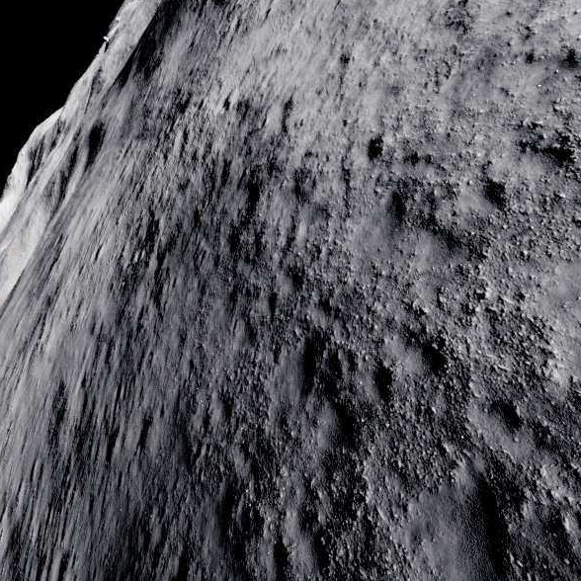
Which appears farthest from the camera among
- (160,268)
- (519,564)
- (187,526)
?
(160,268)

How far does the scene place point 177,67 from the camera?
35622 millimetres

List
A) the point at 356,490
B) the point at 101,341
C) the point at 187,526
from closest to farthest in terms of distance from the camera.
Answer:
the point at 356,490 < the point at 187,526 < the point at 101,341

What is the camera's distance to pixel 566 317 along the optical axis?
4576mm

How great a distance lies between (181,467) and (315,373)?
18.6 feet

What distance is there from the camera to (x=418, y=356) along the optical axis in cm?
579

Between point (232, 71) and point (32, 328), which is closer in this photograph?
point (232, 71)

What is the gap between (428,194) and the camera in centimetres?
696

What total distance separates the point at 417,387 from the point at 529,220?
11.3 feet

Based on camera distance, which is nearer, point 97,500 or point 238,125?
point 97,500

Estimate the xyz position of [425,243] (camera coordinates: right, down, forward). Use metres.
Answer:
(2.79, -0.97, 6.55)

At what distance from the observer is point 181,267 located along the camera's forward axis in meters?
14.3

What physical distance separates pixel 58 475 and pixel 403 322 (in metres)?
19.6

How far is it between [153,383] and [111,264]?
503 inches

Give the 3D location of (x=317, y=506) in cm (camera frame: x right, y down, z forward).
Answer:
(53, 420, 615)

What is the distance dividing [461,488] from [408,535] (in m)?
1.16

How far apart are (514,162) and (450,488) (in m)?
5.82

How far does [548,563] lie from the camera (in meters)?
3.86

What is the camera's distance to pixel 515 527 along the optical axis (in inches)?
164

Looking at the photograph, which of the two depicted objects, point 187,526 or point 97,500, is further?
point 97,500

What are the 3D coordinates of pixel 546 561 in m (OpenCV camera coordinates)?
(3.13, 3.32, 3.87)

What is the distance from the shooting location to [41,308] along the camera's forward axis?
1201 inches

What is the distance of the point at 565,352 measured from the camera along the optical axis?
444 centimetres
